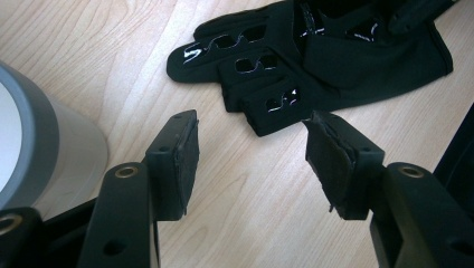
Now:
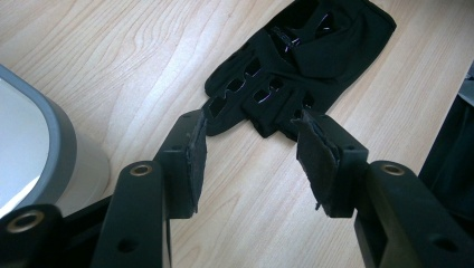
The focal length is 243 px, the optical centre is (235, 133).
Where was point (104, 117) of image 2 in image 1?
[98, 91]
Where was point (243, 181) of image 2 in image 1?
[251, 158]
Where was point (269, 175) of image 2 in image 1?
[281, 152]
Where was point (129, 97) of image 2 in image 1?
[123, 68]
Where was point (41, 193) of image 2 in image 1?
[18, 188]
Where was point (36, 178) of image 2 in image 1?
[10, 170]
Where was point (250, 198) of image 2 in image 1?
[260, 176]
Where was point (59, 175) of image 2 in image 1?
[39, 166]
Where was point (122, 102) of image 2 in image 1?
[116, 73]
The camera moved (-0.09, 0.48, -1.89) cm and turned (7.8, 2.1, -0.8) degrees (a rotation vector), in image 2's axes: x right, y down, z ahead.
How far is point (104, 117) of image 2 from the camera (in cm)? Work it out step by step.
Match in image 1: (98, 91)
Lens distortion: small
Corrected for the turn = (98, 91) rotated by (-7.8, -2.1, 0.8) degrees = (89, 122)
Disparity in x = 89 − 104 = -15 px
Pixels from centre = 89 − 235 = -146 px
Depth = (focal length × move right − pixels from centre × move ahead) / disparity = (243 × (-0.09) − (-146) × (-1.89)) / (-15) = (-21.87 − 275.94) / (-15) = -297.81 / (-15) = 19.9 cm
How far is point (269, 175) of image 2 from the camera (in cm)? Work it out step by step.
Match in image 1: (281, 152)
Lens distortion: small
Corrected for the turn = (281, 152) rotated by (-7.8, -2.1, 0.8) degrees = (272, 186)
Disparity in y = 186 − 175 = 11 px
Pixels from centre = 186 − 133 = 53 px
Depth = (focal length × move down − pixels from centre × move ahead) / disparity = (243 × 0.48 − 53 × (-1.89)) / 11 = (116.64 − (-100.17)) / 11 = 216.81 / 11 = 19.7 cm
